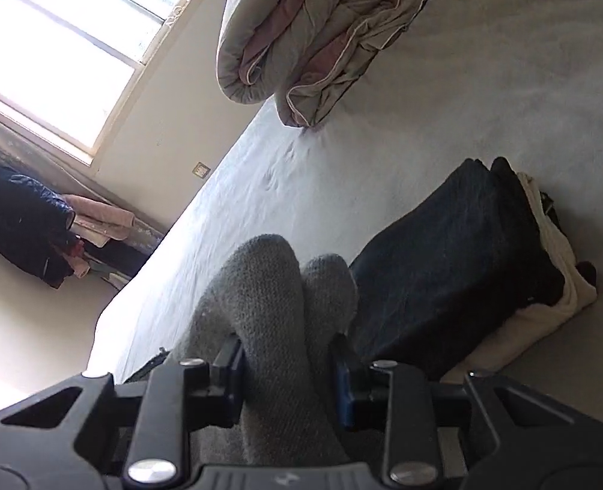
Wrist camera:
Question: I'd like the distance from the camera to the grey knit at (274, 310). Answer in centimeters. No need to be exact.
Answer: 12 centimeters

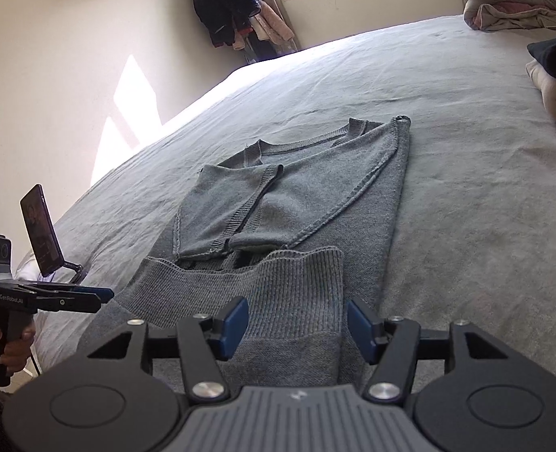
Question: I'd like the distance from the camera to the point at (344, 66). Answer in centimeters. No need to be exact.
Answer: 72 centimeters

